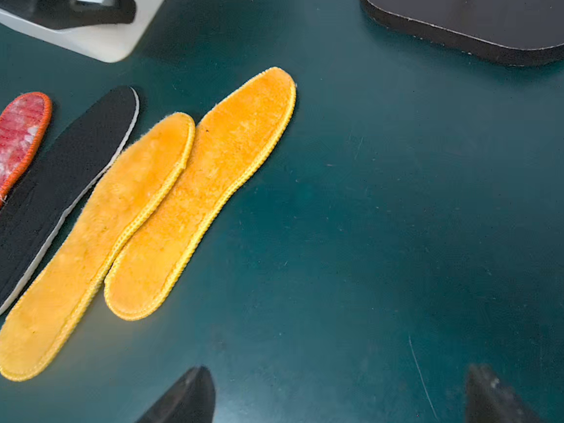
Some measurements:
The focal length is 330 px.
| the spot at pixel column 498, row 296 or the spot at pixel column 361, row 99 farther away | spot at pixel column 361, row 99 |
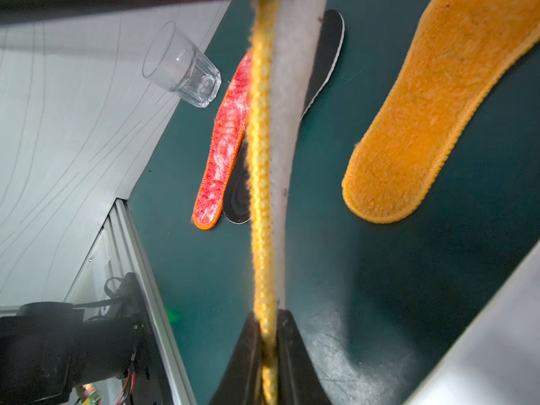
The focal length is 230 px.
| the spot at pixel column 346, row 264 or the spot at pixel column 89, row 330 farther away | spot at pixel column 89, row 330 |
